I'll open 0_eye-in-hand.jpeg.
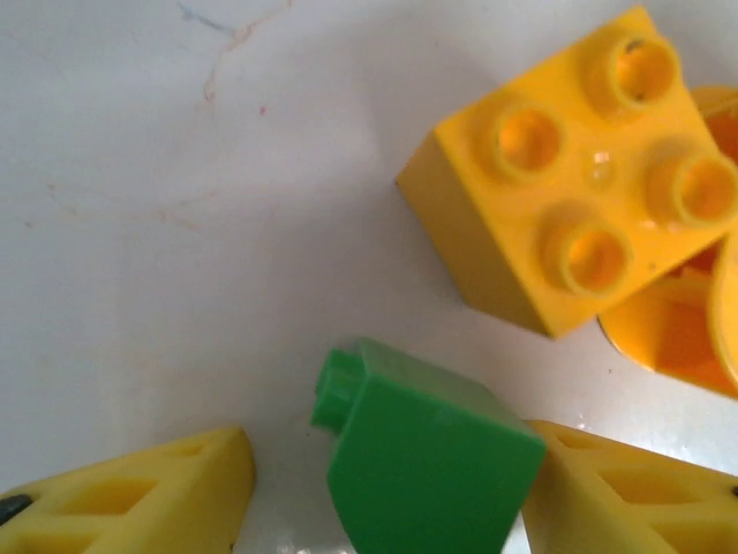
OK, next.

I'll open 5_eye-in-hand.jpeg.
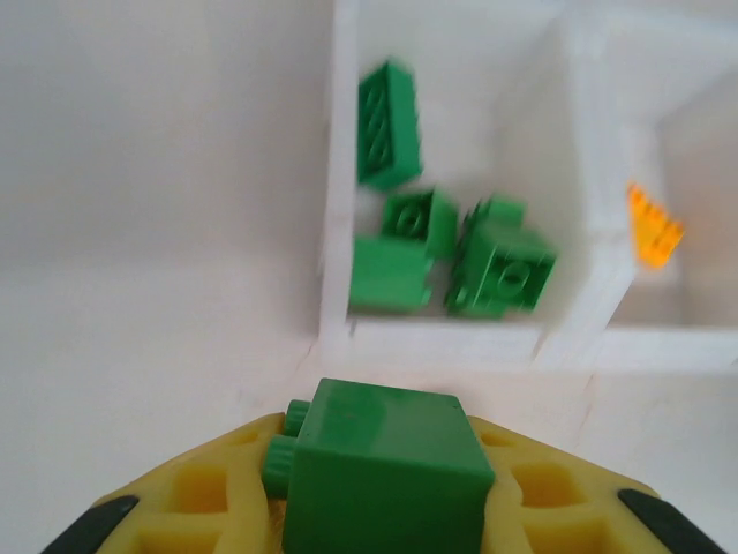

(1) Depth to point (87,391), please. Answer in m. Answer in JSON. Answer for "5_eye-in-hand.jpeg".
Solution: {"answer_m": 0.215}
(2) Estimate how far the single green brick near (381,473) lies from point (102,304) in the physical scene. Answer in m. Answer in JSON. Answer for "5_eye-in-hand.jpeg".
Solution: {"answer_m": 0.213}
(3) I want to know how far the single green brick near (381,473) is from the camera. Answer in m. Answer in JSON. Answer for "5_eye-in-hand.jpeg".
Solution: {"answer_m": 0.061}
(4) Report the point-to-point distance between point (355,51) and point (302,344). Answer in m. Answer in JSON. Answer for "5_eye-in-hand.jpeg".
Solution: {"answer_m": 0.144}
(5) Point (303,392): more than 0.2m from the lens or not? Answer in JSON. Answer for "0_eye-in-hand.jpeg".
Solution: {"answer": false}
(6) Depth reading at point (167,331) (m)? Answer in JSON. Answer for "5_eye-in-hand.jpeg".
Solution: {"answer_m": 0.228}
